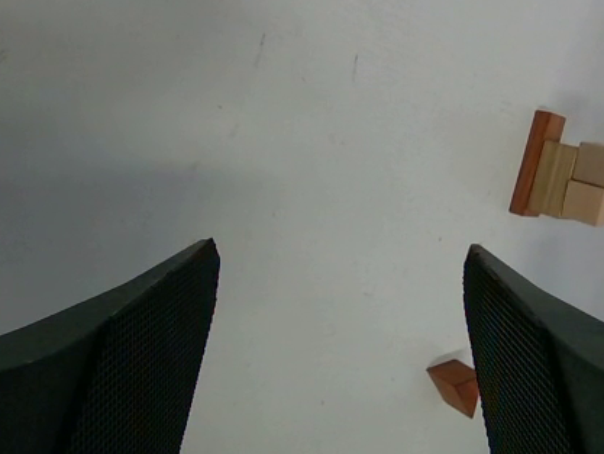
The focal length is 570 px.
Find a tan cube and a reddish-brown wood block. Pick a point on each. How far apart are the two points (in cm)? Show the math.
Tan cube: pixel (587, 203), depth ≈ 43.8 cm
Reddish-brown wood block: pixel (455, 377), depth ≈ 45.2 cm
Offset in the image plane ≈ 17.1 cm
Depth offset = 45.2 − 43.8 = 1.4 cm
Distance = √(offset in the image plane² + depth offset²) = √(17.1² + 1.4²) = 17.2 cm
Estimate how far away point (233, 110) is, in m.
0.27
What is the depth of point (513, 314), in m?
0.10
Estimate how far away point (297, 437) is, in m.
0.37
